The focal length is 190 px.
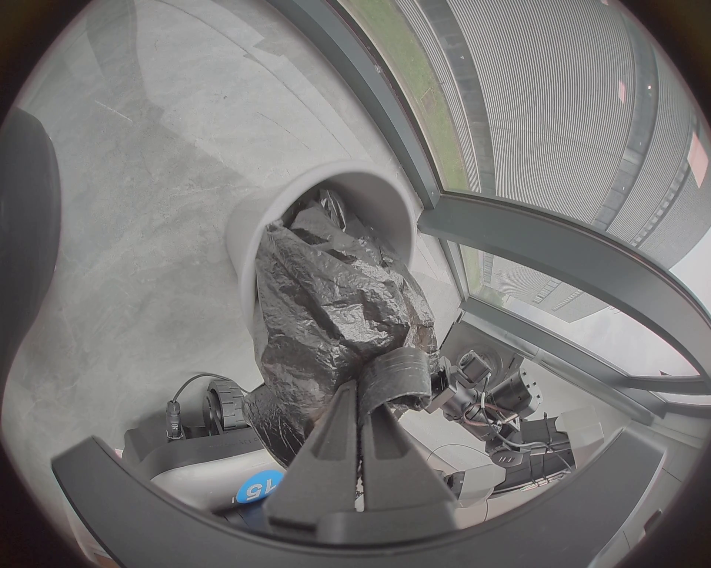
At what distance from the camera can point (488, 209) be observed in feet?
1.713

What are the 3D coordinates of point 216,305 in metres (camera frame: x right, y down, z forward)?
(-0.265, 0.040, 0.316)

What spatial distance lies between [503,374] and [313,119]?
215.7 centimetres

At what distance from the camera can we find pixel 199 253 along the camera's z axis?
26.5 centimetres

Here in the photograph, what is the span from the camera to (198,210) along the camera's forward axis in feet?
0.782

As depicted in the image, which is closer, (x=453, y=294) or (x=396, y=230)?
(x=396, y=230)

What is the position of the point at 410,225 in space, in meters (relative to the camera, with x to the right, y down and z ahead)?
(0.068, -0.075, 0.228)

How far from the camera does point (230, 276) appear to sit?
318 millimetres

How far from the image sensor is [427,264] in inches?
33.28

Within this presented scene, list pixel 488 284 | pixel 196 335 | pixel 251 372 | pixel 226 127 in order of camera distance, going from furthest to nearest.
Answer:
pixel 488 284
pixel 251 372
pixel 196 335
pixel 226 127

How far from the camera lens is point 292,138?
0.284 metres

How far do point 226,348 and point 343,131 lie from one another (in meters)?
0.532

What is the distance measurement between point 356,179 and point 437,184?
0.553m

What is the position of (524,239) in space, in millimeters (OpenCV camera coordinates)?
(502, -134, 443)

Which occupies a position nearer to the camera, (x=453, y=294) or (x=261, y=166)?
(x=261, y=166)

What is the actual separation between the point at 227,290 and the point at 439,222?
640 mm

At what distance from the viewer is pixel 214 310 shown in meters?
0.317

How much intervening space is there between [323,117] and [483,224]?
540 millimetres

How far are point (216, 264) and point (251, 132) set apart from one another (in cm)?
23.3

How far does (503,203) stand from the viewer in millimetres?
493

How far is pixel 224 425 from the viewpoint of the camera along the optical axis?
0.267 m

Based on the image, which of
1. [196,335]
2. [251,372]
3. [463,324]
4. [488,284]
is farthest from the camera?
[463,324]
